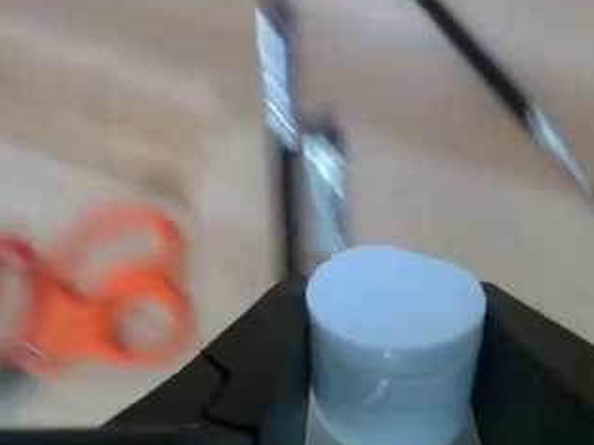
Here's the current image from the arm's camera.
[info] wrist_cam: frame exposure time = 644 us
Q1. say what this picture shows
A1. it's a blurry close-up of a gripper around a white bottle-like object, with orange scissor handles and some thin brush-like tools on a light surface behind it.

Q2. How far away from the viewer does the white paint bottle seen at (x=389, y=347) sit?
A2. Maybe 8.4 centimeters.

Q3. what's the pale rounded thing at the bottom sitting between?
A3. the two dark gripper fingers

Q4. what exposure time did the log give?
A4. the log gave an exposure time of 644 us.

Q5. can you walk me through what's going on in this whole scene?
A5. a dark gripper at the bottom is around a white, bottle-like object with a rounded top. behind it, on a light wood-look surface, there are orange scissor handles on the left and a few thin dark tools with silver metal parts near the top. the background is pretty blurry.

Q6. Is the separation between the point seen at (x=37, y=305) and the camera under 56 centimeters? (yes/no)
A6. yes

